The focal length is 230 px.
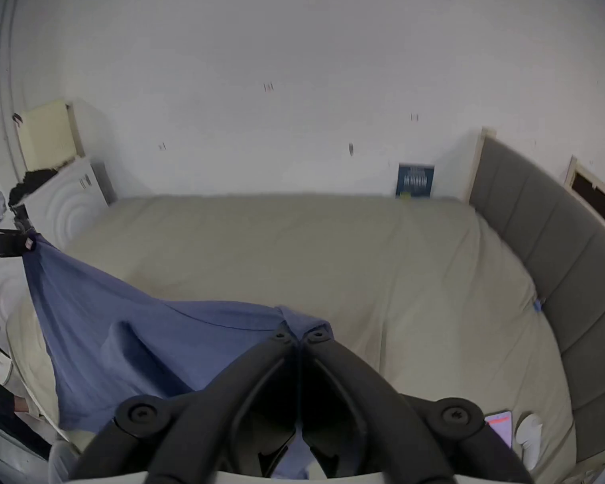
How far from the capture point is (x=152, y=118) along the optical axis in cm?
86.3

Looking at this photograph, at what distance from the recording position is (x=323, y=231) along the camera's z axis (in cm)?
77.7

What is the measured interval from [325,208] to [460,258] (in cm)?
53.8

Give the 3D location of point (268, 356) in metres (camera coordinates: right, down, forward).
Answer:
(-0.013, 0.045, 0.081)

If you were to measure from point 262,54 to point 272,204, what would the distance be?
2.122 ft

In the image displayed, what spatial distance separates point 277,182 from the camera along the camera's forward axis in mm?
1046

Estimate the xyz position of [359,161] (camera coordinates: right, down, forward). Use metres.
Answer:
(0.256, -0.355, 0.946)

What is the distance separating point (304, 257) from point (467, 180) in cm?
91.2

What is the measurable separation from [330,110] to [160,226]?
2.969ft

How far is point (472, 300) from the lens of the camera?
1.535ft

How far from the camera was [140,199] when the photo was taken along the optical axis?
3.870 feet

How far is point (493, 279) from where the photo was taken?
19.25 inches

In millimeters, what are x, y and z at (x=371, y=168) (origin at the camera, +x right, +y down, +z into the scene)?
(312, -331, 957)

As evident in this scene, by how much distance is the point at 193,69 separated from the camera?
722mm

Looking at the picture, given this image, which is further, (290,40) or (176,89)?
(176,89)

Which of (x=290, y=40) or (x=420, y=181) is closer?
(x=290, y=40)

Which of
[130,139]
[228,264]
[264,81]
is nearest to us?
[228,264]

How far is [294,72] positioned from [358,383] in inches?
38.53

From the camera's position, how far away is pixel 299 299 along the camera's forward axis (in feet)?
1.847

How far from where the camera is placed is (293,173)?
1012 mm

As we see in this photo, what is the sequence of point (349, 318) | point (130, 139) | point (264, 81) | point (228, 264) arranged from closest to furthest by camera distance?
1. point (349, 318)
2. point (228, 264)
3. point (264, 81)
4. point (130, 139)

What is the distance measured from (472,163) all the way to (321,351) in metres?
1.189

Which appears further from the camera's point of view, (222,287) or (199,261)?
(199,261)
